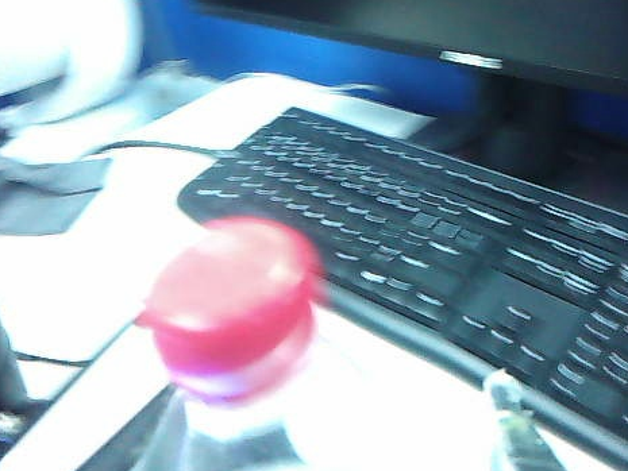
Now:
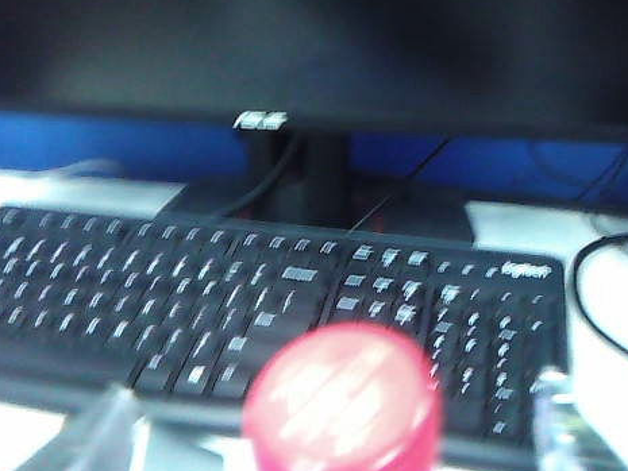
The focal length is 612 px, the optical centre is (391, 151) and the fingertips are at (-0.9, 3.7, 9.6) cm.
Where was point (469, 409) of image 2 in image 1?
[600, 393]
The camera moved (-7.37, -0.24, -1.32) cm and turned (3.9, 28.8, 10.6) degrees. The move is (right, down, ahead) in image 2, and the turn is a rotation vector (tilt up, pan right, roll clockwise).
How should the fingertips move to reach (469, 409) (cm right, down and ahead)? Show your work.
Same point in image 1: (600, 393)
Lens distortion: small
Without the rotation = (600, 393) rotated by (-3.9, -28.8, -10.6) degrees = (330, 414)
Parallax in x = 330 - 469 = -139 px
Pixels from centre = 330 - 391 = -61 px
Depth = (focal length * move right - pixels from centre * move ahead) / parallax = (612 * (-7.37) - (-61) * (-1.32)) / (-139) = (-4510.44 - 80.52) / (-139) = -4590.96 / (-139) = 33.0 cm
Right of the camera = (x - centre x) * depth / focal length = (469 - 391) * 33.0 / 612 = 4.2 cm
Down from the camera = (y - centre y) * depth / focal length = (409 - 151) * 33.0 / 612 = 13.9 cm
Offset = (right, down, depth) - fingertips = (4.2, 13.9, 33.0) - (-0.9, 3.7, 9.6) = (5.1, 10.2, 23.4) cm
Between the fingers? no
